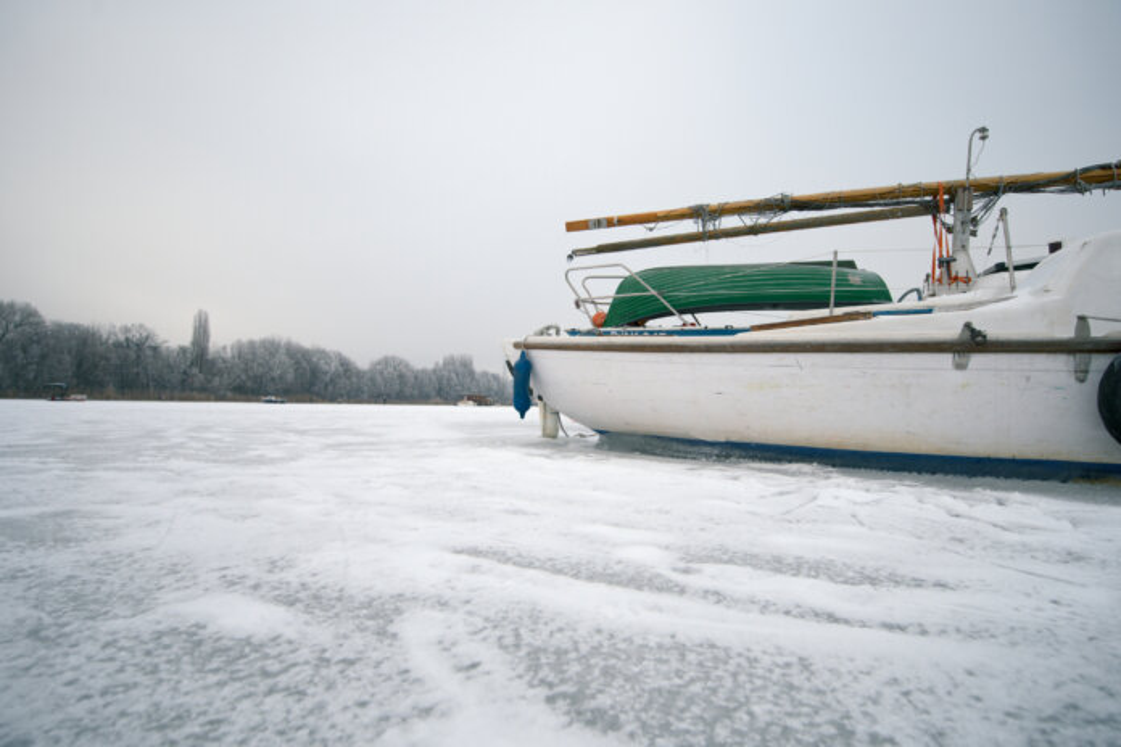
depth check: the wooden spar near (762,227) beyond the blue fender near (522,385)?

Yep.

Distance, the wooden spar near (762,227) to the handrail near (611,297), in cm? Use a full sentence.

Measured in 3D, the distance from the wooden spar near (762,227) to the handrail near (611,297) is 178.3 cm.

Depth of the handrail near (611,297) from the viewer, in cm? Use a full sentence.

The estimated depth of the handrail near (611,297) from the camera is 383.2 cm.

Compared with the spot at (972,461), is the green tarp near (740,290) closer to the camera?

Nope.

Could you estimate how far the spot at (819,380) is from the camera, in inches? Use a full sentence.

The spot at (819,380) has a depth from the camera of 115.1 in.

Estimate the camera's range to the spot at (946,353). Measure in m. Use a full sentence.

The spot at (946,353) has a depth from the camera of 2.701 m.

